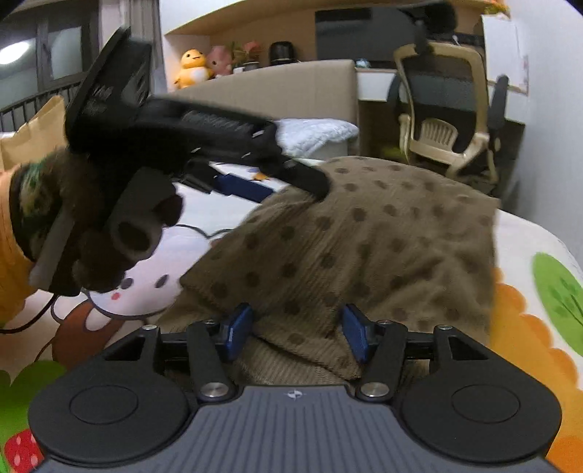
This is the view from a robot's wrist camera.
1. Compute the depth of pixel (266,30) in camera coordinates.
1.60 meters
2. Determine whether pixel (264,60) is positioned at a distance of less than 1.3 meters from the camera.
No
3. what depth is pixel (217,34) at
1.76 meters
4. Okay, pixel (168,130) versus pixel (233,20): which one's closer to the camera?
Pixel (168,130)
